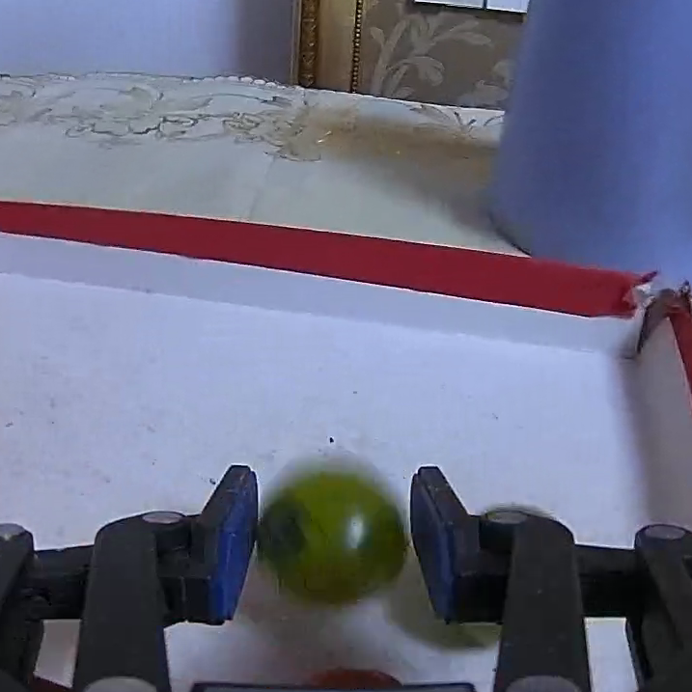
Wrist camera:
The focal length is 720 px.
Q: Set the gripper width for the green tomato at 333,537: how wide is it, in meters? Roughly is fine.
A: 0.03 meters
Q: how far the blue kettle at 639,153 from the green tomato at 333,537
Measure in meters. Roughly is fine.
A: 0.24 meters
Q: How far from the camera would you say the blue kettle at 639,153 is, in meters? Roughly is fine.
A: 0.30 meters
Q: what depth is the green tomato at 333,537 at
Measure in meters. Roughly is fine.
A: 0.13 meters
